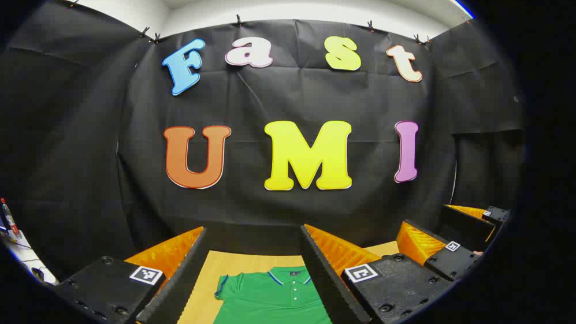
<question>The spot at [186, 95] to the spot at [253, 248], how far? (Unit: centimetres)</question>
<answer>Around 78.6 cm, point to point.</answer>
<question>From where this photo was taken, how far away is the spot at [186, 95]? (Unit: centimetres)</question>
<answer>65.1 cm, roughly.</answer>
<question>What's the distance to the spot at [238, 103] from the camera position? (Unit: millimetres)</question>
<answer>Looks like 673 mm.</answer>
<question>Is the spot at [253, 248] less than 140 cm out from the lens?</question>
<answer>Yes.</answer>
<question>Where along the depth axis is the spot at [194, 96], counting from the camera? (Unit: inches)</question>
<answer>Roughly 25.8 in from the viewpoint.</answer>
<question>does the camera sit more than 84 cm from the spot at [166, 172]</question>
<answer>No.</answer>
